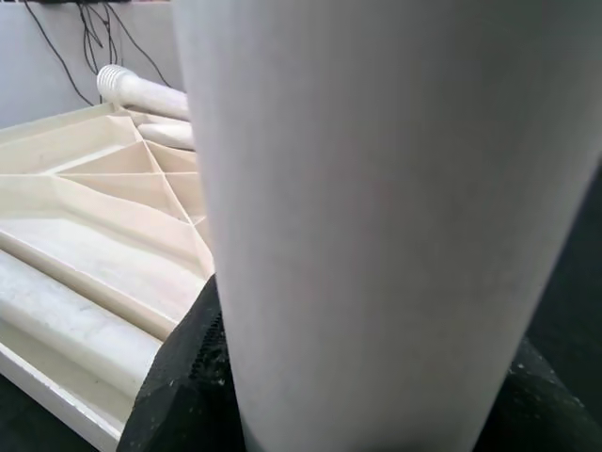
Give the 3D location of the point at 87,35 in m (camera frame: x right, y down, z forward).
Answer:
(-0.473, -0.413, 0.839)

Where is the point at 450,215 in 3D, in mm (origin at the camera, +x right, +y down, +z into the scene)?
(17, -1, 44)

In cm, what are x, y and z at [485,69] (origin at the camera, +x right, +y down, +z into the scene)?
(1.8, -1.5, 3.8)

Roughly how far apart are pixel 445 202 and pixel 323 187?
0.01 m

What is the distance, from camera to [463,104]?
0.127 ft

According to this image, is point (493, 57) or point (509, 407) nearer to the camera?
point (493, 57)

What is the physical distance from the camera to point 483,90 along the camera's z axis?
0.04m

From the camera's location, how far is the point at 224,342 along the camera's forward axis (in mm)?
63

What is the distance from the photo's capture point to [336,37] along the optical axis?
3.7cm

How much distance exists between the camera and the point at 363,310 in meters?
0.05

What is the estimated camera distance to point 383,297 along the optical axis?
0.158 feet

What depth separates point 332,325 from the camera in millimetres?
51

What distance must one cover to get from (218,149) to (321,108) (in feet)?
0.05

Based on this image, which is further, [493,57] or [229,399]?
[229,399]

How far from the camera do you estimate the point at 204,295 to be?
0.07m

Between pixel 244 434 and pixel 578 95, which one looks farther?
pixel 244 434

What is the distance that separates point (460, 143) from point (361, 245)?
0.051ft

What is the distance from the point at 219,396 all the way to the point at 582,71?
0.06 meters

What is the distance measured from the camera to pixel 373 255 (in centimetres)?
4.6
